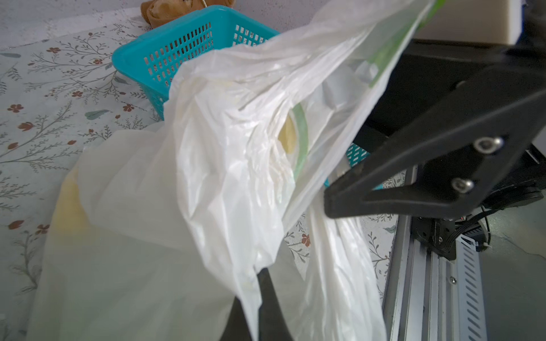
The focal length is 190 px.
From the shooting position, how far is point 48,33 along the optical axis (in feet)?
1.244

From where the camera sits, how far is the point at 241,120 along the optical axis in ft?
0.233

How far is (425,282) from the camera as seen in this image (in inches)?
10.73

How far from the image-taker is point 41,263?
19.2 cm

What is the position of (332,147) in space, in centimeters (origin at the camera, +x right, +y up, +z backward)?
(3.2, 0.9, -8.4)

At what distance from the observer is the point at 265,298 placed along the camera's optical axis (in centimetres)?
7.1

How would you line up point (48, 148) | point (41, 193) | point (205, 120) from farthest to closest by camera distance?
point (48, 148)
point (41, 193)
point (205, 120)

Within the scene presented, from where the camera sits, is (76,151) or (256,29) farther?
(256,29)

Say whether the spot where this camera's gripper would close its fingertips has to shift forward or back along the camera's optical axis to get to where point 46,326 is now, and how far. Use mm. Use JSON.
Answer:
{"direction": "forward", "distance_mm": 75}

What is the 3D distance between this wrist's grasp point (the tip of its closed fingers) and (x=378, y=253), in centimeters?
26.6

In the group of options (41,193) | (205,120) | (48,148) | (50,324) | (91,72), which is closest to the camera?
(205,120)

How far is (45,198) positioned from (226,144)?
29.0 centimetres

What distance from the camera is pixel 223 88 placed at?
72 millimetres

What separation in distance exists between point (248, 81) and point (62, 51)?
48.9 cm

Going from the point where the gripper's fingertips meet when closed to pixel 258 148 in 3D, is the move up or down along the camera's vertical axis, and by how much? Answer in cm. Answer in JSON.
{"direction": "up", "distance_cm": 5.8}

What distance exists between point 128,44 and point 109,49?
20.3cm

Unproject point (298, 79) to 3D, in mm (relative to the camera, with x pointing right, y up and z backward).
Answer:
(16, 34, -78)

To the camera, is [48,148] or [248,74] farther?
[48,148]

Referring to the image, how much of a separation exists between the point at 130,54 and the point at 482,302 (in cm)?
58.4

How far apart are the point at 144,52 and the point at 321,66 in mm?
288

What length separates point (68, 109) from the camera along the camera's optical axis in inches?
11.54

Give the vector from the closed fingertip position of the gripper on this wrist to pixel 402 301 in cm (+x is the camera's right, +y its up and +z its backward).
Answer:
(19.0, -11.5, -15.8)

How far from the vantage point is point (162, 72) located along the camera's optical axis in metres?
0.304

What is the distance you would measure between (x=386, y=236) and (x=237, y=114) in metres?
0.334

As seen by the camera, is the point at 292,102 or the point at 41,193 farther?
the point at 41,193

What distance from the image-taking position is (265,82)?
0.257 ft

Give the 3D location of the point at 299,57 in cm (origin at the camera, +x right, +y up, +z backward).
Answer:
(1.7, 4.5, -8.2)
